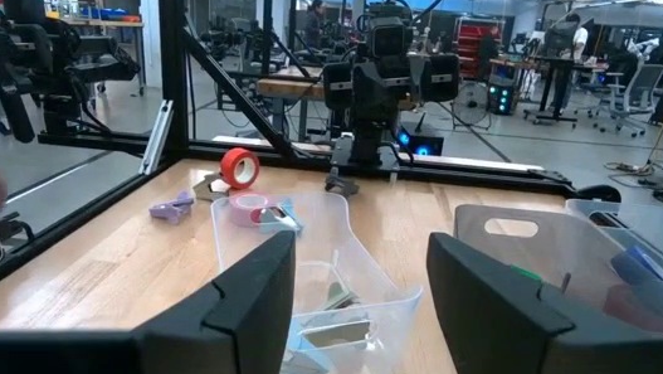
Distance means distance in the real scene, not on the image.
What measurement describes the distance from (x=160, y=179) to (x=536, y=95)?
5.173m

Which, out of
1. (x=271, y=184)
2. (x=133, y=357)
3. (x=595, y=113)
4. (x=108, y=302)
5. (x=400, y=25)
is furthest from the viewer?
(x=595, y=113)

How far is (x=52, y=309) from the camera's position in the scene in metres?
0.355

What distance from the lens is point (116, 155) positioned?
0.781 meters

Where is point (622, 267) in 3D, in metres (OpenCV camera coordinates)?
(0.261, 0.072, 0.366)

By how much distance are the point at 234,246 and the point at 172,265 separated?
74mm

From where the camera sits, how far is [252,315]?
0.068m

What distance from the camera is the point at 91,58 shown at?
2.695 ft

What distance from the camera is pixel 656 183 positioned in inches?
135.45

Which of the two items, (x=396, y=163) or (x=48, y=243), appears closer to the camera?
(x=48, y=243)

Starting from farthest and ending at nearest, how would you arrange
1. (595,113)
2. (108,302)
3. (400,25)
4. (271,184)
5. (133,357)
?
(595,113), (271,184), (400,25), (108,302), (133,357)

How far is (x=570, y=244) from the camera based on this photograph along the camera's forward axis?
1.416 ft

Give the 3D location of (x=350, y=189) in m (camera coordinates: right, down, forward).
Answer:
(0.030, 0.004, 0.663)

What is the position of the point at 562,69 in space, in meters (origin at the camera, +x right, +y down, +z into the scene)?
(2.614, -1.320, 4.594)

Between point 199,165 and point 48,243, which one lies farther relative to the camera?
point 199,165

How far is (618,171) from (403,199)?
361.7cm

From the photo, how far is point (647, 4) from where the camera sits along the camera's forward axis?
4.440 metres

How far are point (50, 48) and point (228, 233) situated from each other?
1.773 ft

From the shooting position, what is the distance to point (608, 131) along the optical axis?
4.524 m

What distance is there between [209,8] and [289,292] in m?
4.393

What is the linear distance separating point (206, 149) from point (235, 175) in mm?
170

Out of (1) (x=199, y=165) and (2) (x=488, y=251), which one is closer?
(2) (x=488, y=251)

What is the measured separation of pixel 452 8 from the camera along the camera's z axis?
4.577 metres
